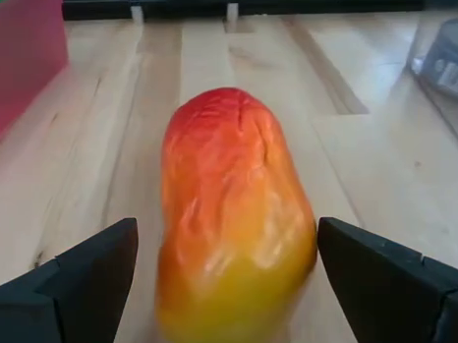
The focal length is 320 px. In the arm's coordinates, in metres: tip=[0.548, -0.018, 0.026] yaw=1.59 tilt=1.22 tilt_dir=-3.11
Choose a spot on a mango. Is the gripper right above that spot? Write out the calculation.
Mango: pixel (233, 213)
Going straight down, the gripper lands at: (232, 230)
Gap right in the image ≈ 0.000 m
Gap up in the image ≈ -0.007 m, after correcting for the viewing angle (in raw pixels, the point is above the landing spot)
Image right, in the arm's axes = (cos(yaw), sin(yaw)) = (cos(1.59), sin(1.59)) = (-0.019, 1.000)
Image up, in the arm's axes = (-sin(yaw), cos(yaw)) = (-1.000, -0.019)
Move = gap right × image right + gap up × image up = 0.000 × (-0.019, 1.000) + (-0.007) × (-1.000, -0.019) = (0.007, 0.000) m
New position = tip + move = (0.548, -0.018) + (0.007, 0.000) = (0.555, -0.018) m
Length of the move = √(0.007² + 0.000²) = 0.007 m
Lined up (within 0.02 m)? 0.007 < 0.02, so yes
